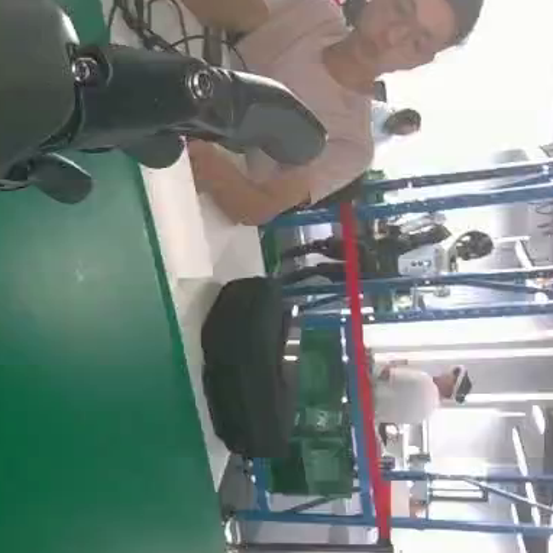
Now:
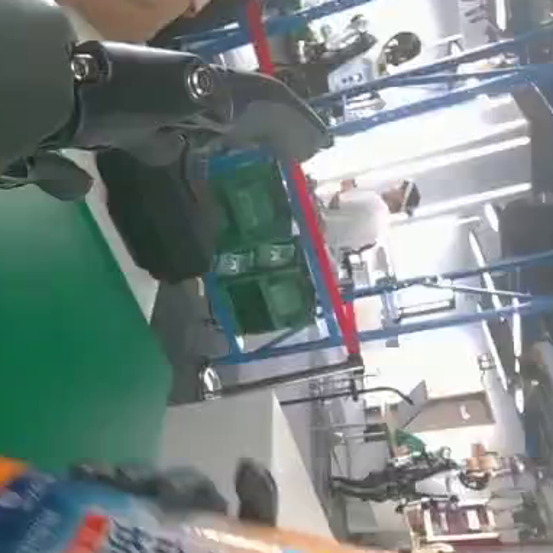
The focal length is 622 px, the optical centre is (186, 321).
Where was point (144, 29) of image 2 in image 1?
[261, 214]
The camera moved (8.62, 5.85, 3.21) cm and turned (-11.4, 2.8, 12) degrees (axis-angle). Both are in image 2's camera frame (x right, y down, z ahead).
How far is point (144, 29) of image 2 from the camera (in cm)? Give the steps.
Same point in image 1: (261, 214)
Lens distortion: small
Corrected for the turn = (261, 214) rotated by (11.4, -2.8, -12) degrees = (195, 71)
Parallax in x = 195 − 144 = 51 px
Pixels from centre = 195 − 186 = 9 px
Depth = (focal length × move right − pixels from centre × move ahead) ÷ parallax = (622 × 8.62 − 9 × 3.21) ÷ 51 = (5361.64 − 28.89) ÷ 51 = 5332.75 ÷ 51 = 104.6 cm
